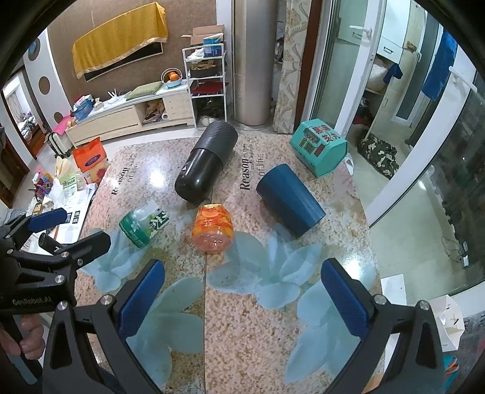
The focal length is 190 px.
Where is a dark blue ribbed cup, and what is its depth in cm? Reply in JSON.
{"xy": [289, 200], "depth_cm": 29.3}
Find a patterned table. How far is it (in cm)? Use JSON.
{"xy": [249, 348], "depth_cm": 22.2}
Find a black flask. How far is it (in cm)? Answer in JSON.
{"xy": [206, 165], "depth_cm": 32.5}
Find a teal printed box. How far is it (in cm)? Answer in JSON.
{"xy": [318, 151], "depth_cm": 33.2}
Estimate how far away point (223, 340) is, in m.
0.229
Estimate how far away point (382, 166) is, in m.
1.417
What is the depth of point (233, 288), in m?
0.276
